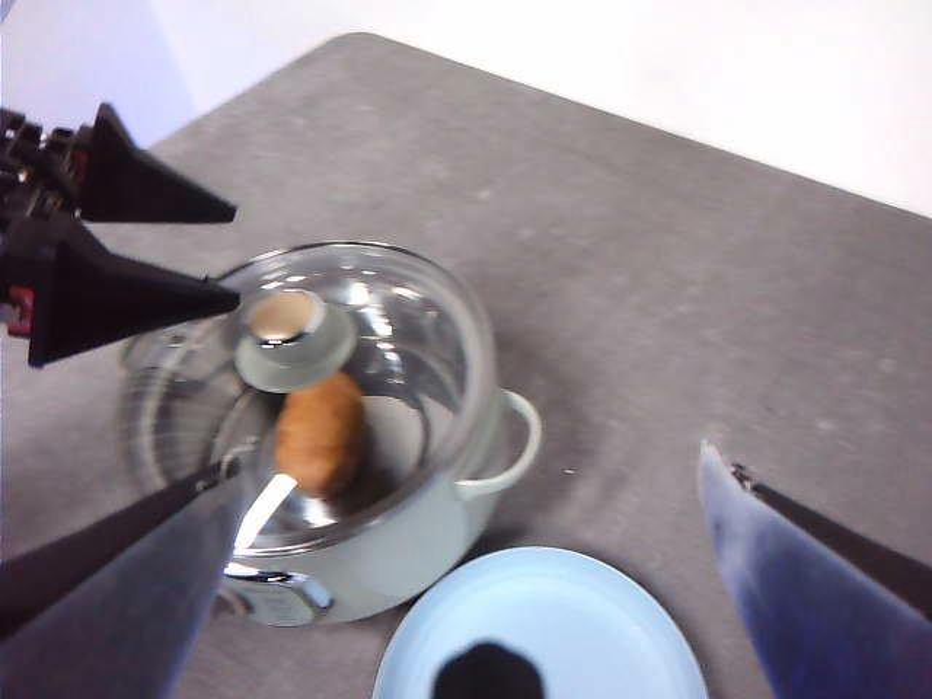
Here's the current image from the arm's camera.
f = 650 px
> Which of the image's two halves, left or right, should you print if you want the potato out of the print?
right
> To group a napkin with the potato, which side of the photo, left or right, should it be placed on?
left
